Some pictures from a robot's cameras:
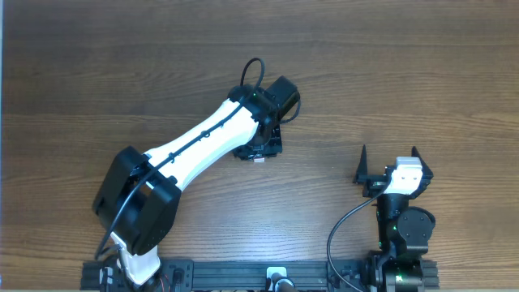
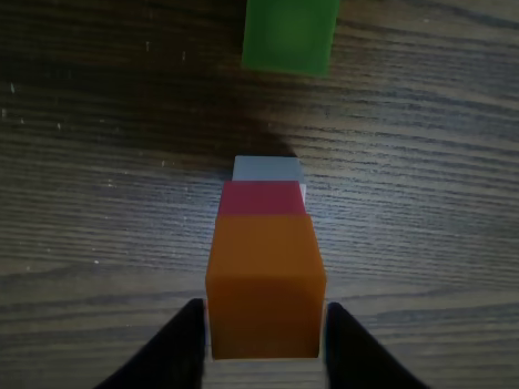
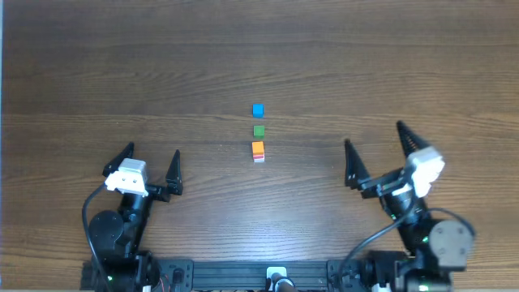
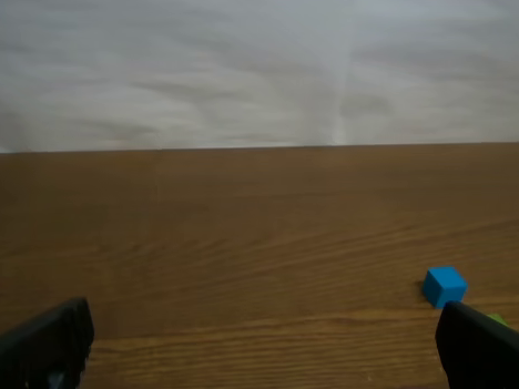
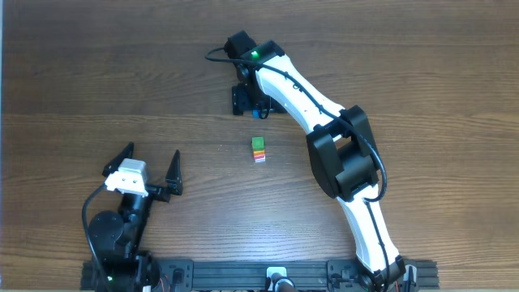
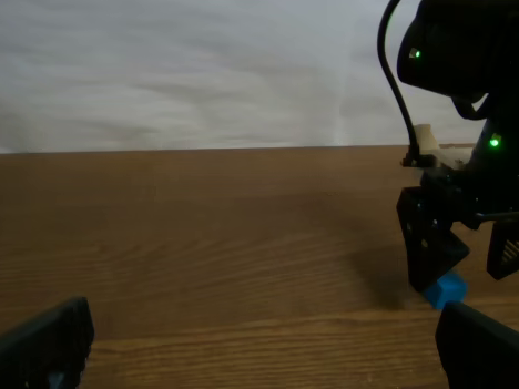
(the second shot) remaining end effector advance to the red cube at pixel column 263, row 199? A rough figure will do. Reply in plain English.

For the fingertips to be even with the red cube at pixel column 263, row 199, the arm must advance 1 in.

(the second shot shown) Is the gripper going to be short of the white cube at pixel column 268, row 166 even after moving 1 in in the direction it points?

Yes.

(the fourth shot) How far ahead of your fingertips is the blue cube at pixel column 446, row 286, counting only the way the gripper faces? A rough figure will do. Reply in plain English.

The forward offset of the blue cube at pixel column 446, row 286 from the gripper's fingertips along the tool axis is 8 in.

